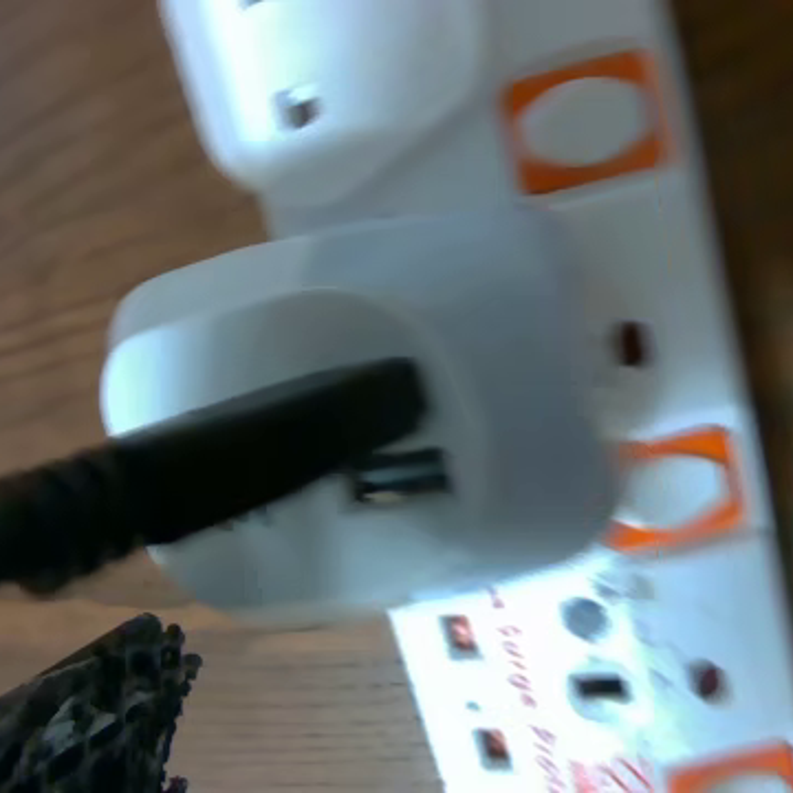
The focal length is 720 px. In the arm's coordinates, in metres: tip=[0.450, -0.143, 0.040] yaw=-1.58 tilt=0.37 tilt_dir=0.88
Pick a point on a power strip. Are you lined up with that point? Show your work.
Power strip: at (609, 670)
Going straight down, the gripper lands at: (550, 574)
Gap right in the picture ≈ 0.010 m
Gap up in the picture ≈ -0.016 m
Picture right, in the arm's axes = (cos(yaw), sin(yaw)) = (cos(-1.58), sin(-1.58)) = (-0.009, -1.000)
Picture up, in the arm's axes = (-sin(yaw), cos(yaw)) = (1.000, -0.009)
Move = gap right × picture right + gap up × picture up = 0.010 × (-0.009, -1.000) + (-0.016) × (1.000, -0.009) = (-0.016, -0.010) m
Goal = tip + move = (0.450, -0.143) + (-0.016, -0.010) = (0.434, -0.153) m
Distance to move = √((-0.016)² + (-0.010)²) = 0.019 m
Lined up (within 0.02 m)? 0.019 < 0.02, so yes
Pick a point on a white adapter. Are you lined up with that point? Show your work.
White adapter: at (448, 294)
Going straight down, the gripper lands at: (550, 574)
Gap right in the picture ≈ -0.003 m
Gap up in the picture ≈ 0.048 m
Picture right, in the arm's axes = (cos(yaw), sin(yaw)) = (cos(-1.58), sin(-1.58)) = (-0.009, -1.000)
Picture up, in the arm's axes = (-sin(yaw), cos(yaw)) = (1.000, -0.009)
Move = gap right × picture right + gap up × picture up = -0.003 × (-0.009, -1.000) + 0.048 × (1.000, -0.009) = (0.048, 0.003) m
Goal = tip + move = (0.450, -0.143) + (0.048, 0.003) = (0.498, -0.140) m
Distance to move = √(0.048² + 0.003²) = 0.048 m
Lined up (within 0.02 m)? 0.048 ≥ 0.02, so no
